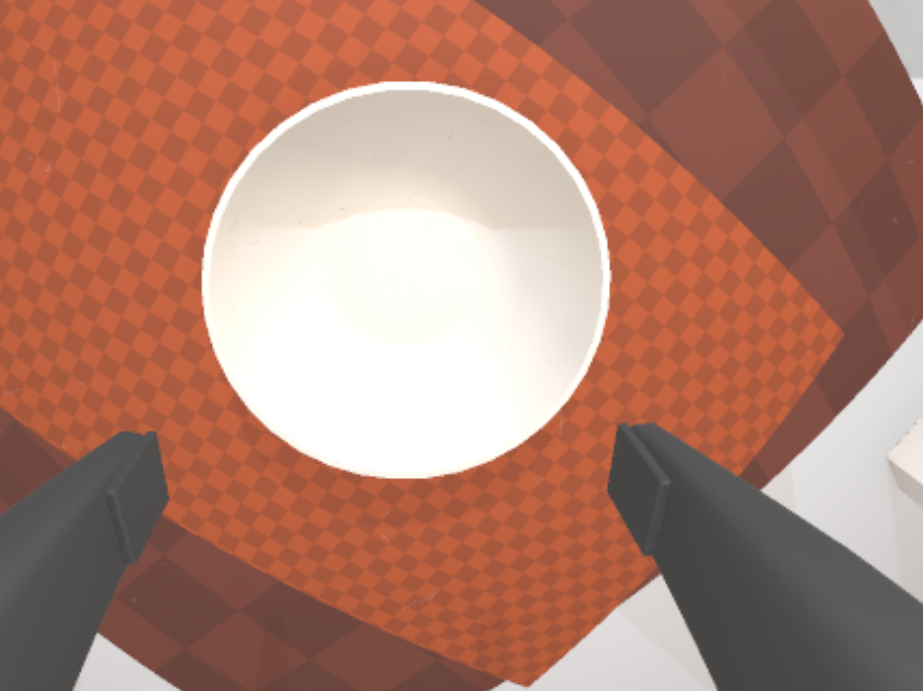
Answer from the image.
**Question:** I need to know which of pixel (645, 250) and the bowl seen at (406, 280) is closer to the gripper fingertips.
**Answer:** Comparing distances from the fingertips to pixel (645, 250) and to the bowl, the shorter one belongs to the bowl.

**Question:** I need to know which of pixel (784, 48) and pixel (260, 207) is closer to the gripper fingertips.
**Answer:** Comparing distances from the fingertips to pixel (784, 48) and to pixel (260, 207), the shorter one belongs to pixel (260, 207).

